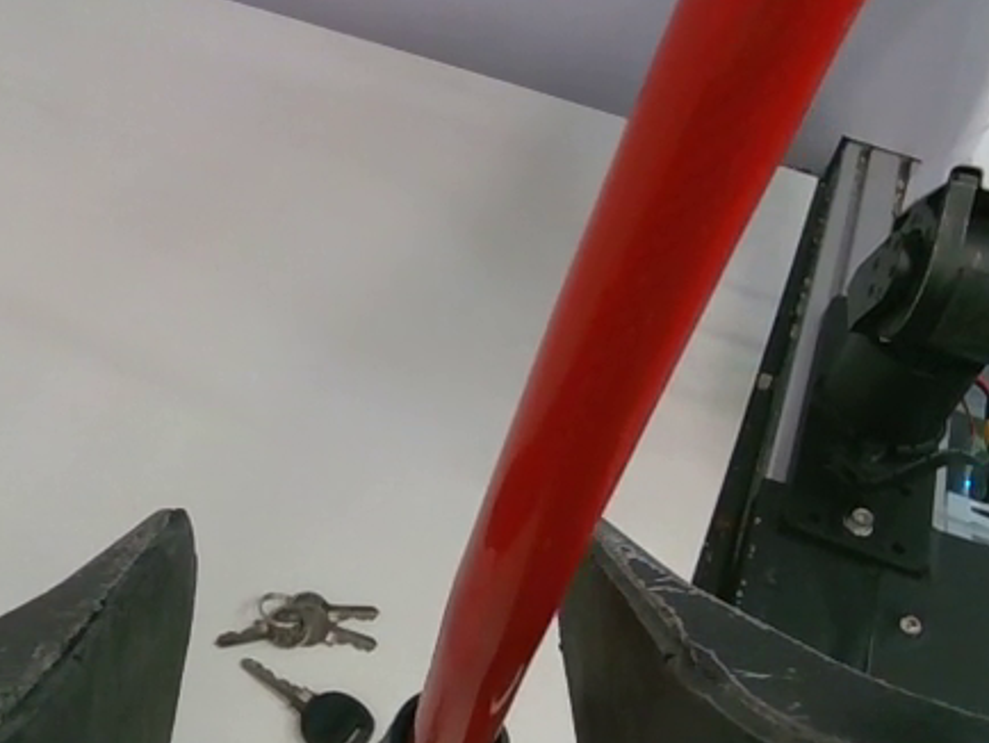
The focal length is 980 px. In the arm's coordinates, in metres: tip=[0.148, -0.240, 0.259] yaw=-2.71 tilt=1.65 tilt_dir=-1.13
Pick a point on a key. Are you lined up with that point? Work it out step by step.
Key: pixel (338, 725)
Where the gripper would land if it went straight down: below the picture
Error right in the picture ≈ 0.001 m
Error up in the picture ≈ 0.090 m
Picture right, in the arm's axes = (cos(yaw), sin(yaw)) = (cos(-2.71), sin(-2.71)) = (-0.908, -0.418)
Picture up, in the arm's axes = (-sin(yaw), cos(yaw)) = (0.418, -0.908)
Move = error right × picture right + error up × picture up = 0.001 × (-0.908, -0.418) + 0.090 × (0.418, -0.908) = (0.037, -0.082) m
New position = tip + move = (0.148, -0.240) + (0.037, -0.082) = (0.185, -0.322) m
Length of the move = √(0.037² + (-0.082)²) = 0.090 m
Lined up (within 0.02 m)? 0.090 ≥ 0.02, so no
